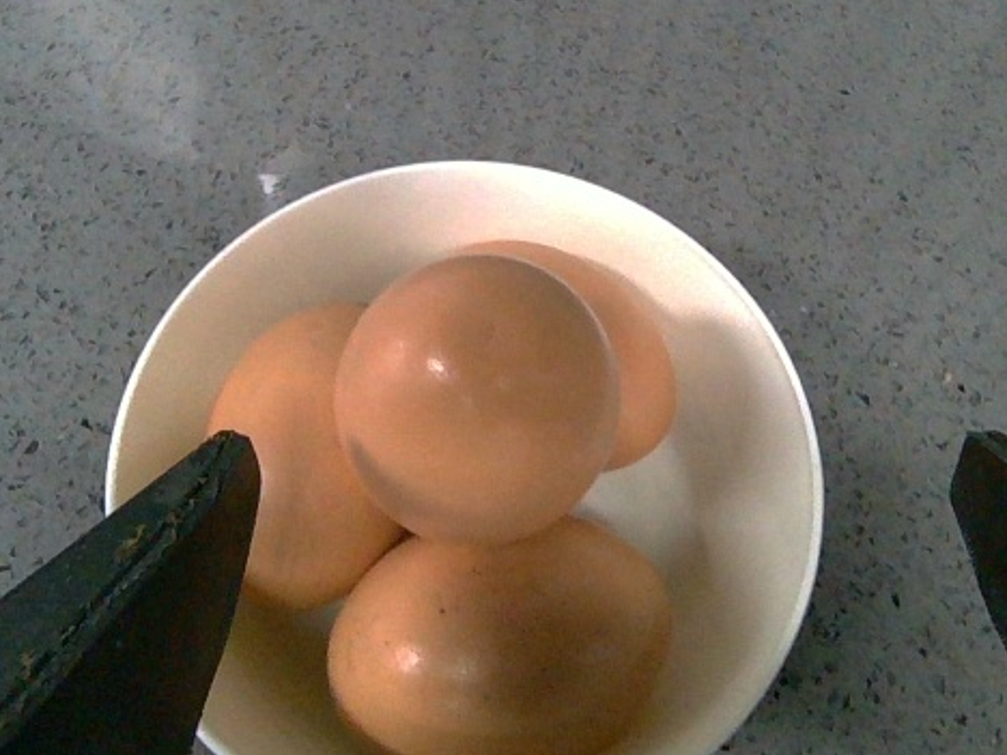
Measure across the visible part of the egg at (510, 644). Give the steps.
Physical span ≈ 5.3 cm
Endpoints: (330, 644), (668, 644)
Span in pixels = 668 - 330 = 338 px
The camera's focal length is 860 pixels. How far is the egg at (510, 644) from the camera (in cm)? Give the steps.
Distance from the camera = focal length · physical span / span in pixels = 860 · 5.3 / 338 = 13.5 cm
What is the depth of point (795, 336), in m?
0.21
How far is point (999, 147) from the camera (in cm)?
26.0
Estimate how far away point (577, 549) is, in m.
0.14
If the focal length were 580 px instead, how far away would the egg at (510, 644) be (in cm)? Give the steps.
Distance from the camera = focal length · physical span / span in pixels = 580 · 5.3 / 338 = 9.1 cm
